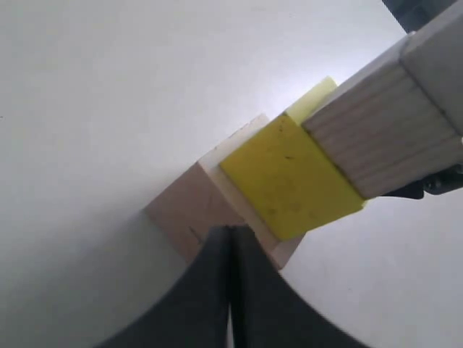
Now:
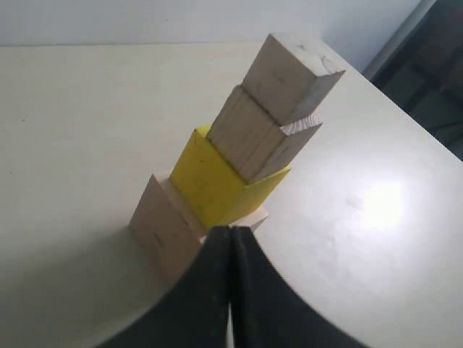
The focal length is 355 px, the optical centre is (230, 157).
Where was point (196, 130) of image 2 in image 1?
[286, 112]
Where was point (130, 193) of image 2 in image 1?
[141, 160]
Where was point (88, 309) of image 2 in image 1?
[111, 333]
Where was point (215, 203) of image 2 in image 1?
[300, 213]
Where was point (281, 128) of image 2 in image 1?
[462, 140]
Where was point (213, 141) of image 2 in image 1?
[315, 135]
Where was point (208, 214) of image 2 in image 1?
[282, 223]
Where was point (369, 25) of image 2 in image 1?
out of view
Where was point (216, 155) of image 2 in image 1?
[320, 156]
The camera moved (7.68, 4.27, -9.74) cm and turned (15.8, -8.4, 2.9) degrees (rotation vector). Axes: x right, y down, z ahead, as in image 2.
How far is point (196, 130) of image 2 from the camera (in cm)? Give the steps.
Same point in image 1: (286, 112)
Lens distortion: small
Without the rotation = (286, 112) rotated by (-15.8, 8.4, -2.9) degrees = (342, 207)
Shift in x = 342 - 196 = 146 px
Pixels from centre = 342 - 230 = 112 px
Depth = (focal length · move right - pixels from centre · move ahead) / shift = (355 · 7.68 - 112 · (-9.74)) / 146 = (2726.4 - (-1090.88)) / 146 = 3817.28 / 146 = 26.1 cm
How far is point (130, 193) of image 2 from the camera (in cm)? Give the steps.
Same point in image 1: (141, 160)
Lens distortion: small
Without the rotation = (141, 160) rotated by (-15.8, 8.4, -2.9) degrees = (195, 263)
Shift in y = 263 - 193 = 70 px
Pixels from centre = 263 - 157 = 106 px
Depth = (focal length · move down - pixels from centre · move ahead) / shift = (355 · 4.27 - 106 · (-9.74)) / 70 = (1515.85 - (-1032.44)) / 70 = 2548.29 / 70 = 36.4 cm
